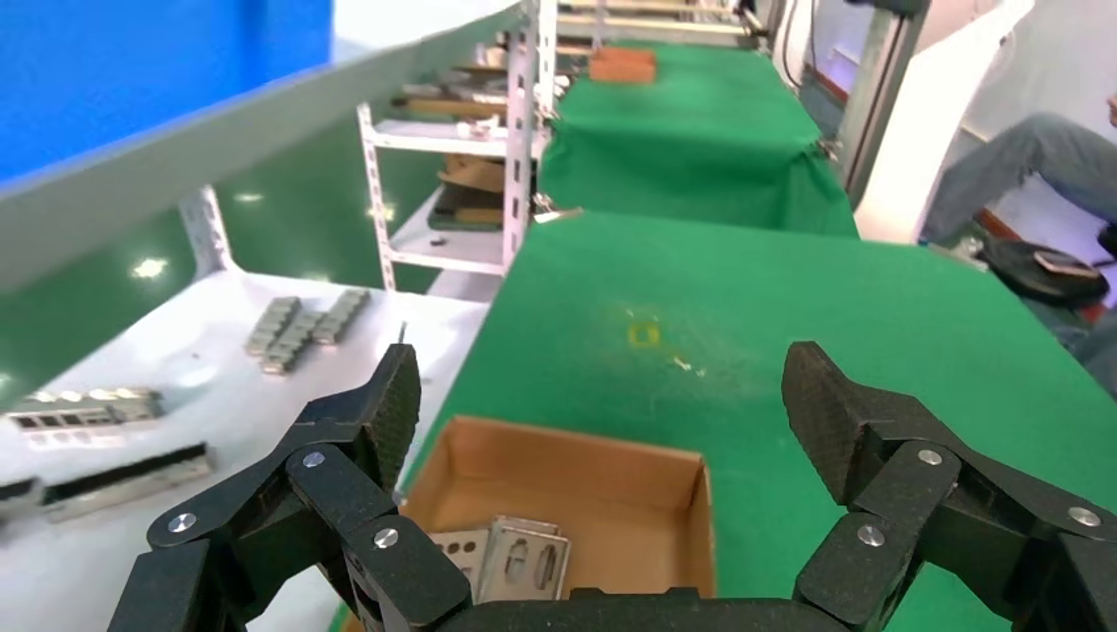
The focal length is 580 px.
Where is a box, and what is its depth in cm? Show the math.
Pixel: (618, 65)
Endpoints: (590, 64), (655, 66)
Apparent size = √((655 - 590)² + (66 - 64)²) = 65 px
Real size ≈ 17.8 cm
Distance from the camera = focal length × real size / apparent size = 580 × 17.8 / 65 = 158.8 cm
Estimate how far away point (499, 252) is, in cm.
167.0
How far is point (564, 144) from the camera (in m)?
1.27
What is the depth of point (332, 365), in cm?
69.1
